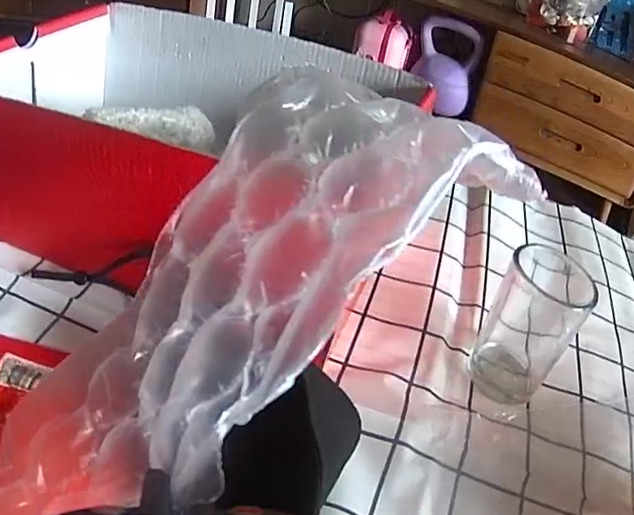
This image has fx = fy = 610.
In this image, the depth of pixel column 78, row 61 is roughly 0.45m.
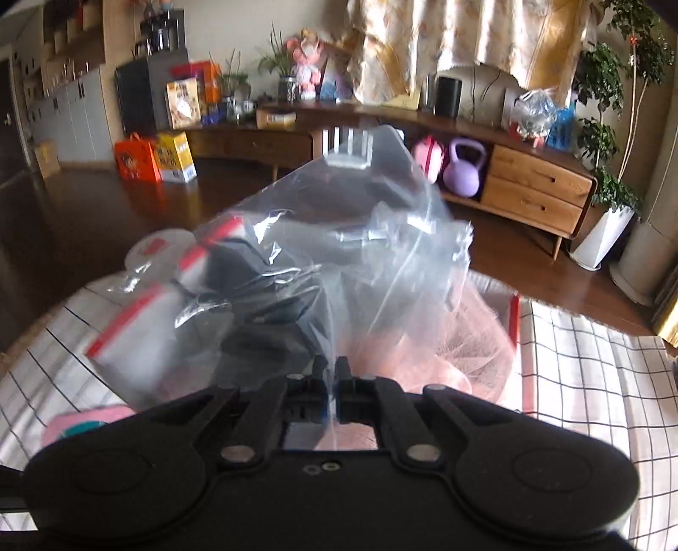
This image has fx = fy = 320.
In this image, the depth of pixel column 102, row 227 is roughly 1.48m.
